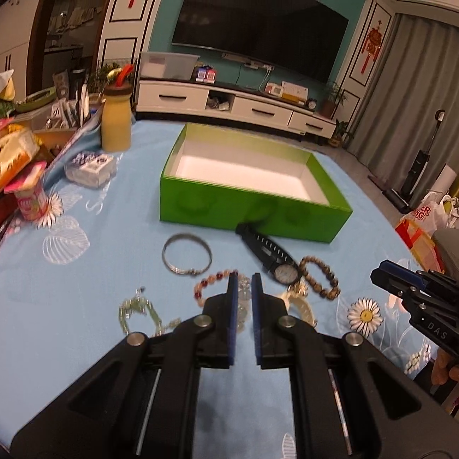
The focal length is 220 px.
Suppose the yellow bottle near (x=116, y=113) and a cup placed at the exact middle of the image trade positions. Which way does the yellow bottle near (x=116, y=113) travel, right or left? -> Right
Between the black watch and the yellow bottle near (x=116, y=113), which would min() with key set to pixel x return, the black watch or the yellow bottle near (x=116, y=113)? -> The yellow bottle
